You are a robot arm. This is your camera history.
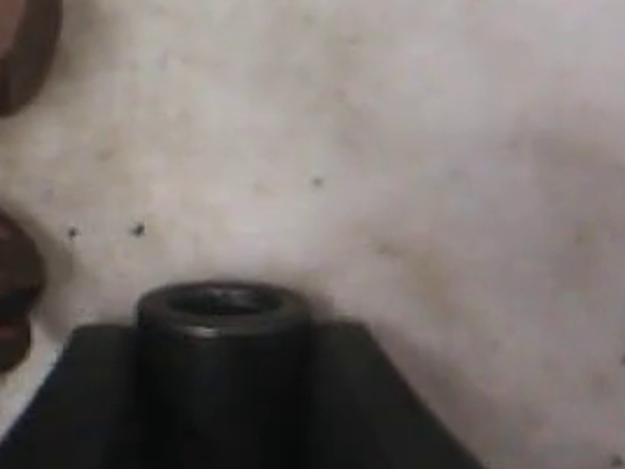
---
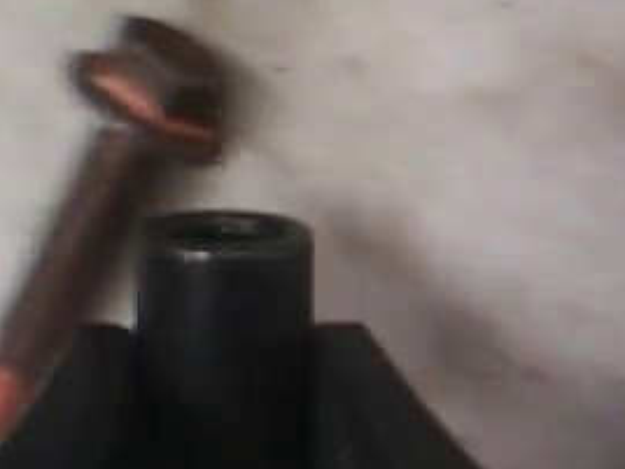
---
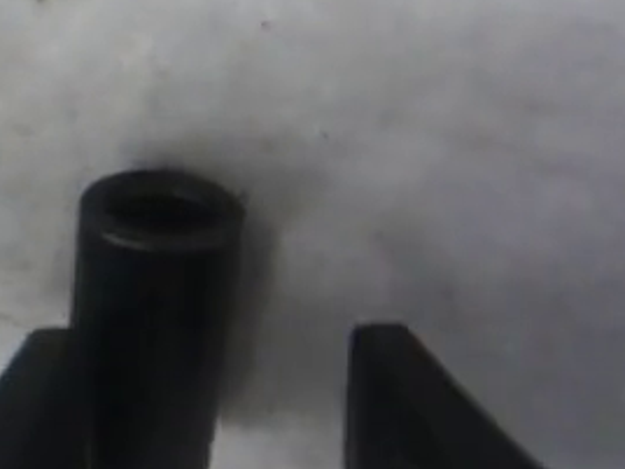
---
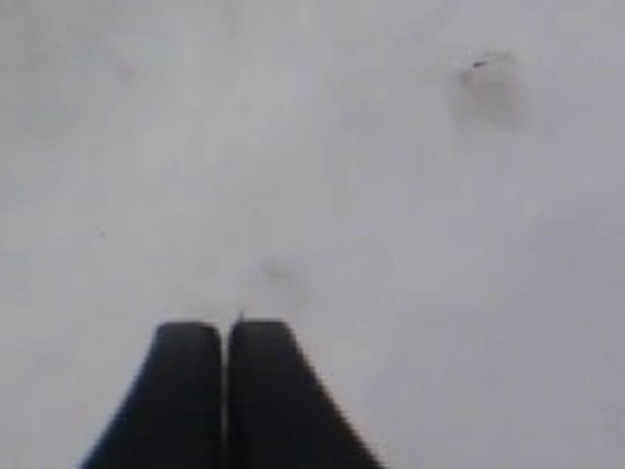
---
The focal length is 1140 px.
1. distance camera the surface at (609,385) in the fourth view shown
21.1 centimeters
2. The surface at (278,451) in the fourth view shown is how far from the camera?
9.3 centimeters
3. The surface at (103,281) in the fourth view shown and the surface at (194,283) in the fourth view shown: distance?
1.7 centimeters
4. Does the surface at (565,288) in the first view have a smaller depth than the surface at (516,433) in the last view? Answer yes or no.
yes
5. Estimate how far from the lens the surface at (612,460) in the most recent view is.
20.4 centimeters
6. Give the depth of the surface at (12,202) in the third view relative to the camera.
13.2 centimeters
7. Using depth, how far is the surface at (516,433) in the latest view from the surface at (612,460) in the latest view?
1.6 centimeters
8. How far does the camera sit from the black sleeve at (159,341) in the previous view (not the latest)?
12.1 centimeters
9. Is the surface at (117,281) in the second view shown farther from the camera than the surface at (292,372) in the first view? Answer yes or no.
yes
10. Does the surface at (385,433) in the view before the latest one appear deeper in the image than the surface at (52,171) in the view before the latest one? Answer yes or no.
no
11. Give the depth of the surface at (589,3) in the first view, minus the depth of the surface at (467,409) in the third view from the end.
-2.1 centimeters
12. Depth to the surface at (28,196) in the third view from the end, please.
13.8 centimeters
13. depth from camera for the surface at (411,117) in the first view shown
11.9 centimeters
